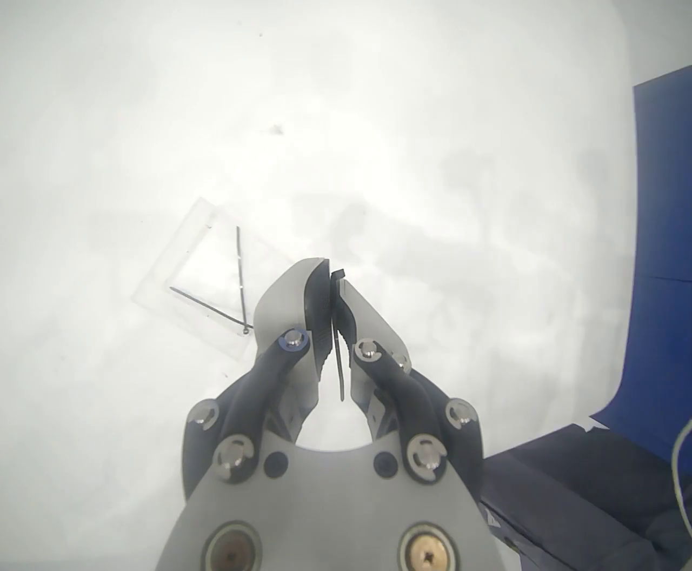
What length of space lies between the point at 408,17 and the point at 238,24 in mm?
160

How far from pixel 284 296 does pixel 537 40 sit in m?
0.408

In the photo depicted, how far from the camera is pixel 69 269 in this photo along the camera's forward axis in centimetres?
21.1

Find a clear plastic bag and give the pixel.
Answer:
(178,259)

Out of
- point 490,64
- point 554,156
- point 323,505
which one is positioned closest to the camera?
point 323,505

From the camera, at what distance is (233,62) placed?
0.693ft

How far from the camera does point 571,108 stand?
0.928 ft

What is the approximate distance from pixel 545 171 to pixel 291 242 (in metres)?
0.303

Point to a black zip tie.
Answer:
[339,357]

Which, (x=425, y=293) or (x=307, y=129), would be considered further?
(x=425, y=293)

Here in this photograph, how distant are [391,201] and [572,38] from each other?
1.036ft

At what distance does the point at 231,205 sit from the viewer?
0.753ft

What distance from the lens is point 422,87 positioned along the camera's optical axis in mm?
246

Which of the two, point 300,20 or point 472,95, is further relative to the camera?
point 472,95

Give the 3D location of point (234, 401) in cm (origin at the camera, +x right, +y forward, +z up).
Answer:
(-2.9, 7.2, -3.3)

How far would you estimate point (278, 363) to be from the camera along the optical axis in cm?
8.0

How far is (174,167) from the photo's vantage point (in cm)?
21.6

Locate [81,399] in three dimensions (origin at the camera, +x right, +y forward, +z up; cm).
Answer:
(-24.0, 22.7, -10.8)

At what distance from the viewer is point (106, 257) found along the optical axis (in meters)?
0.216
